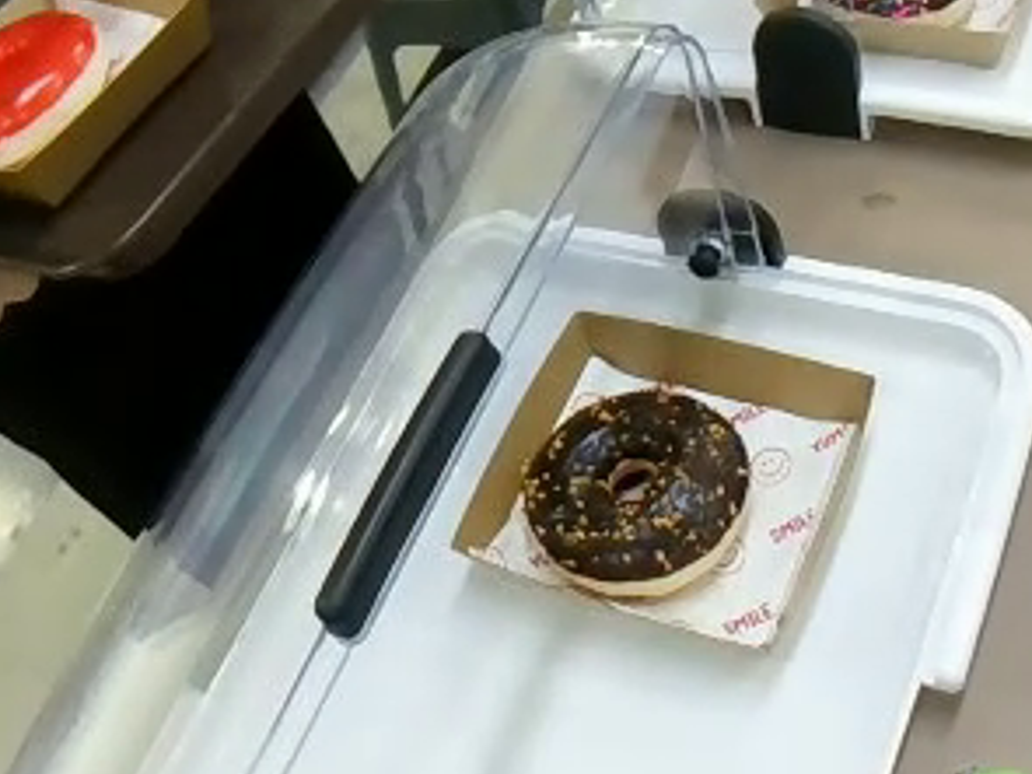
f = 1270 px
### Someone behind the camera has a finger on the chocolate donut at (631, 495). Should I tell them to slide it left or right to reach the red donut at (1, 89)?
left

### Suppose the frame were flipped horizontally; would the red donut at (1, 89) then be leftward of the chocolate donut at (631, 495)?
no

